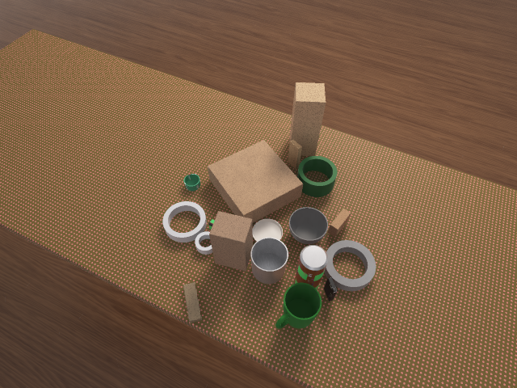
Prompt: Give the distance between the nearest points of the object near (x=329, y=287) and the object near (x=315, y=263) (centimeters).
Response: 1.2

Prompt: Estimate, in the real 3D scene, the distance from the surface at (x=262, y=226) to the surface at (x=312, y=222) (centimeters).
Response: 11.8

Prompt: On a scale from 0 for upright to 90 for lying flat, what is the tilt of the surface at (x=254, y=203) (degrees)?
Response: 90

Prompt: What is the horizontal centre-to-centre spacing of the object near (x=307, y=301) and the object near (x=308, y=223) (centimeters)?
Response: 19.1

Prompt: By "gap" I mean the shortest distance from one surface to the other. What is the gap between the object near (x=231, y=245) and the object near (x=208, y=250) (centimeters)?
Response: 1.0

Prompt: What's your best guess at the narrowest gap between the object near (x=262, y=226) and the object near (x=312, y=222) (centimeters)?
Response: 2.0

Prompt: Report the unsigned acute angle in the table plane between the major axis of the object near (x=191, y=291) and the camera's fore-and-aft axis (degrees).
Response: 16

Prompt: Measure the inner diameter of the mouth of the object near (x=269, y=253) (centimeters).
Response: 7.4

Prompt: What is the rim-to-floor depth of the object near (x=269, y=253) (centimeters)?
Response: 6.6

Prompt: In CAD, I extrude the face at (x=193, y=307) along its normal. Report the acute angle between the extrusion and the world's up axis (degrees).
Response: 0

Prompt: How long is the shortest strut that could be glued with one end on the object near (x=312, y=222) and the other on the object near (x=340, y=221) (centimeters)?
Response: 0.8

